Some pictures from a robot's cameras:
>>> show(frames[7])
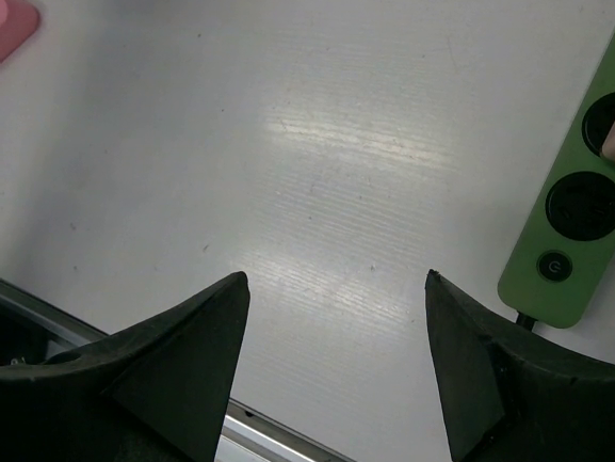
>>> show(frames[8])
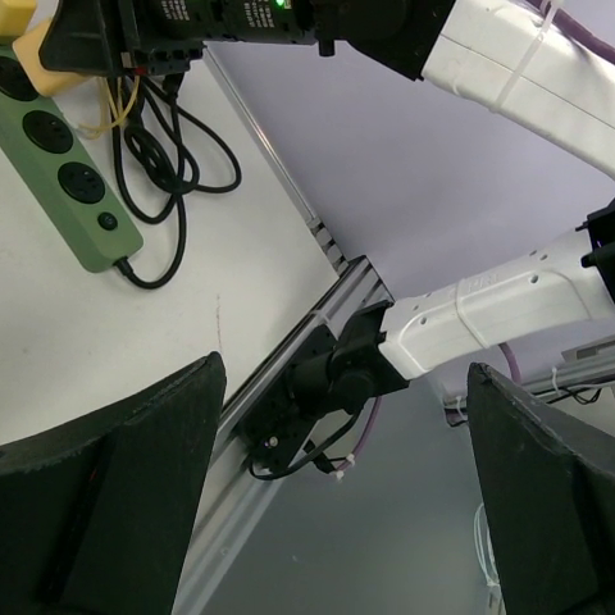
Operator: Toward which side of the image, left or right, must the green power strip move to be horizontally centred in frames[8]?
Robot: right
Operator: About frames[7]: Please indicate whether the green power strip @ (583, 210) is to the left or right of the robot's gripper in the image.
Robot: right
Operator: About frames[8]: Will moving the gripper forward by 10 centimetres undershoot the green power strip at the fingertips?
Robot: yes
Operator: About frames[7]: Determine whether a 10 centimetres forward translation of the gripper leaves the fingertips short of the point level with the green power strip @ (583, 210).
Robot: no
